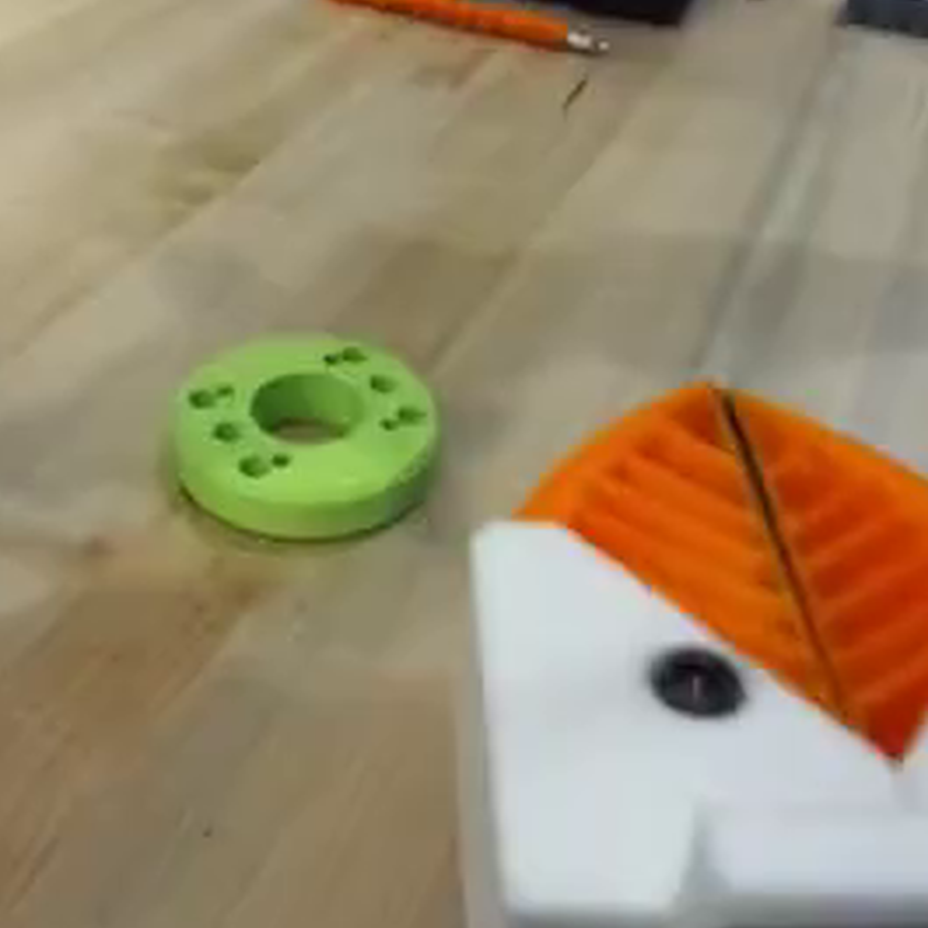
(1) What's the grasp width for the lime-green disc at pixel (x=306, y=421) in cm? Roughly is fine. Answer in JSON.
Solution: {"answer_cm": 9}
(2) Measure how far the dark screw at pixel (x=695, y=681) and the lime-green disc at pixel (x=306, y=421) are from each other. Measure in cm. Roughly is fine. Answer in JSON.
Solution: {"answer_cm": 33}
